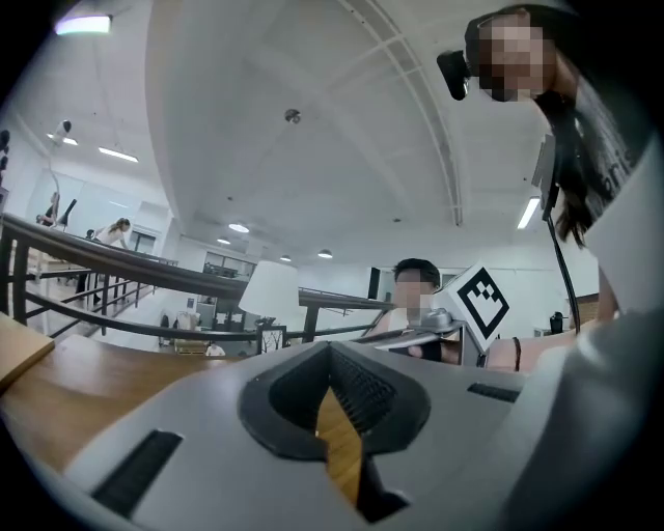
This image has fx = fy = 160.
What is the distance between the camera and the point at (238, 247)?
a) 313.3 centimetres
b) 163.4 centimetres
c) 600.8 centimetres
c

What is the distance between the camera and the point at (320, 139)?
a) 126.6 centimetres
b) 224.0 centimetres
b

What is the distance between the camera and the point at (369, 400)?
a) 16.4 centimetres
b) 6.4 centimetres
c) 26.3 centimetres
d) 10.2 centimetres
b

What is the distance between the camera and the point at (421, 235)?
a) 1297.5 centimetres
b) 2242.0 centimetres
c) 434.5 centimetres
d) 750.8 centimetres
c

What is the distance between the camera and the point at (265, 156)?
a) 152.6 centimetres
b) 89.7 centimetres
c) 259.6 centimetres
c

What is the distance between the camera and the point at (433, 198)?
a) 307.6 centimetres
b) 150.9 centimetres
a

